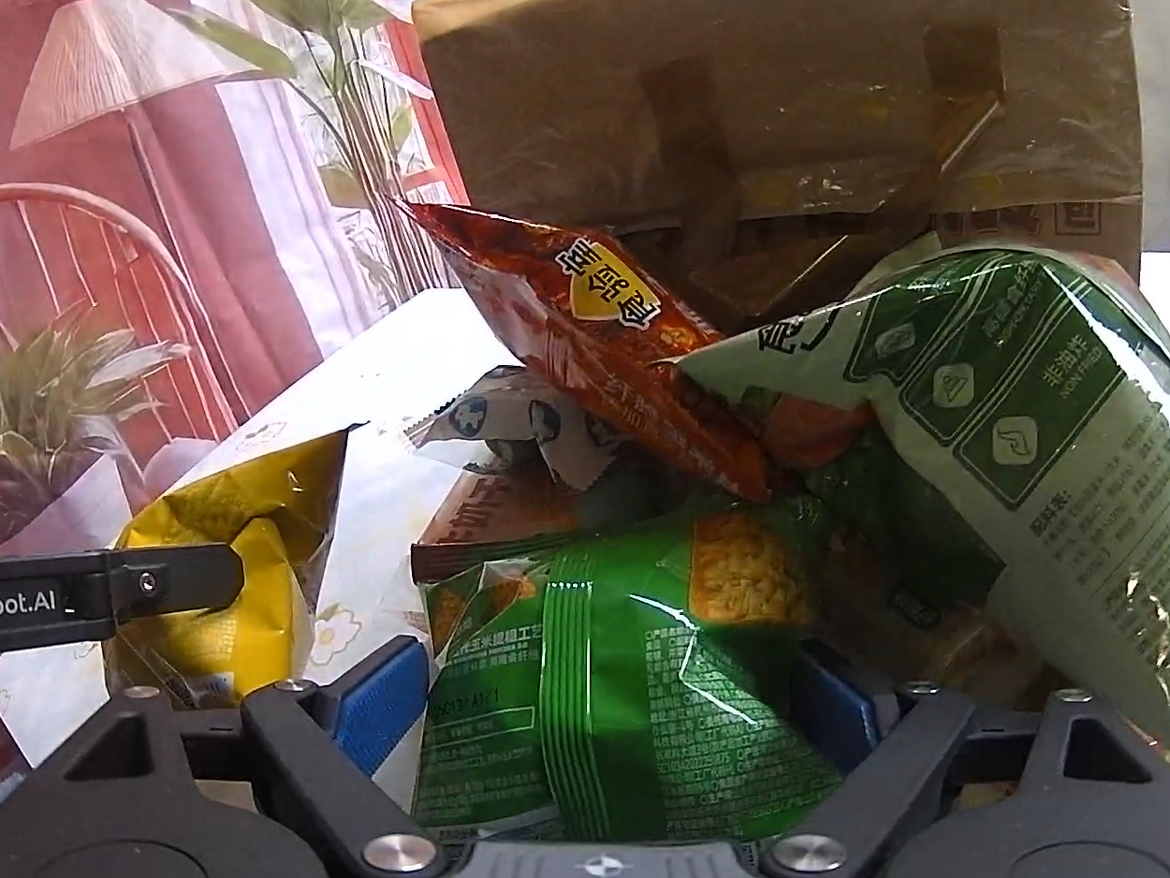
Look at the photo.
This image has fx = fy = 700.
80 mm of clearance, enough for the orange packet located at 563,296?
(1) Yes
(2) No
1

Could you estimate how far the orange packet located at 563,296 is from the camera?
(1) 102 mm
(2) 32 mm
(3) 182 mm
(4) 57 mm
3

